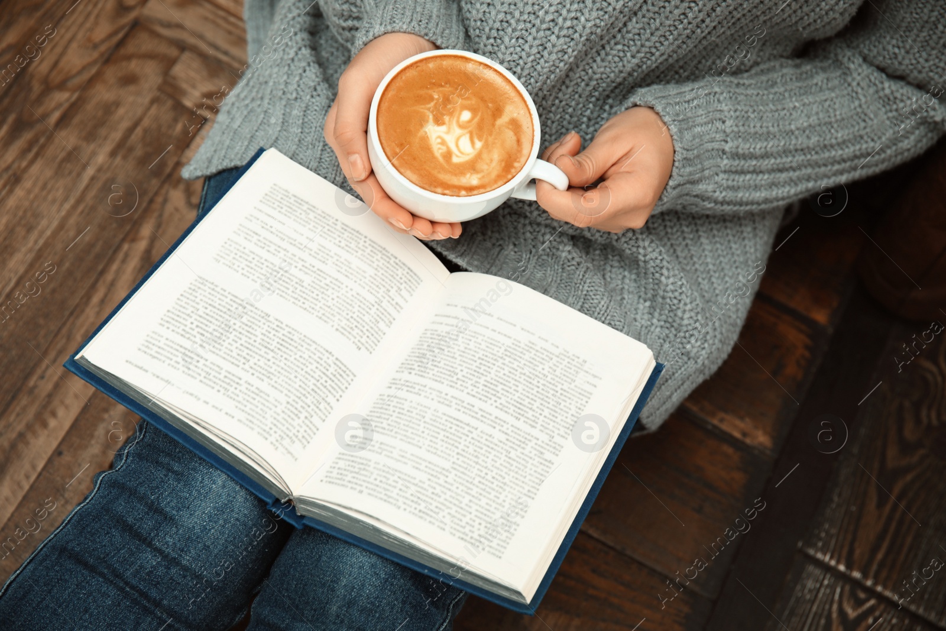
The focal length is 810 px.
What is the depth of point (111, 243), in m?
0.644
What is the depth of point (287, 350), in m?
0.441
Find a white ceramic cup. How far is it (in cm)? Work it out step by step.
Pixel: (455, 203)
Endpoints: (368, 153), (567, 176)
Size in the image = sqrt((567 - 368)**2 + (176 - 153)**2) = 200 px
Actual size ~ 10.0 cm
Depth = focal length * actual size / size in the image = 810 * 10.0 / 200 = 40.5 cm
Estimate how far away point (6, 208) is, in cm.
63.4
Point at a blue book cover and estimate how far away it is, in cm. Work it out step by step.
Pixel: (327, 527)
Endpoints: (77, 352), (569, 541)
Size in the image = sqrt((569 - 77)**2 + (541 - 352)**2) = 527 px
Actual size ~ 29.0 cm
Depth = focal length * actual size / size in the image = 810 * 29.0 / 527 = 44.6 cm
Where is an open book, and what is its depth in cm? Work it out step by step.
Pixel: (378, 381)
Endpoints: (141, 282), (600, 481)
Size in the image = sqrt((600 - 141)**2 + (481 - 282)**2) = 500 px
Actual size ~ 27.3 cm
Depth = focal length * actual size / size in the image = 810 * 27.3 / 500 = 44.2 cm
